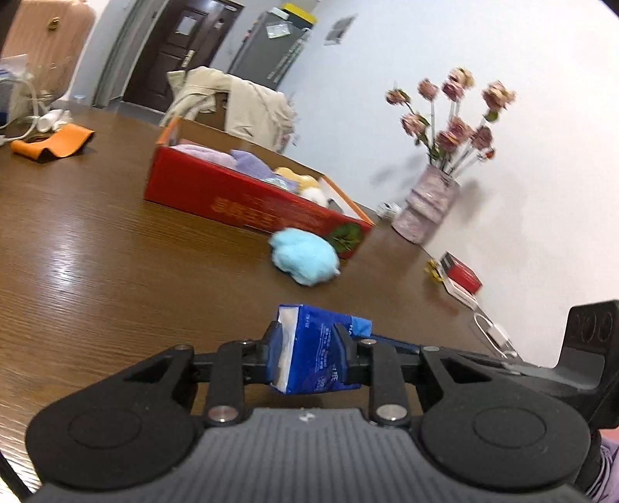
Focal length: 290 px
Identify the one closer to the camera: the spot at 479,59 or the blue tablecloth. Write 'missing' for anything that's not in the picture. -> missing
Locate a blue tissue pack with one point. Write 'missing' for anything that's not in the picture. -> 310,348
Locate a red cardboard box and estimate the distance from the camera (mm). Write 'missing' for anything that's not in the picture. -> 232,197, 337 mm
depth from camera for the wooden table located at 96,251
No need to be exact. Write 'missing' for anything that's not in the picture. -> 199 mm
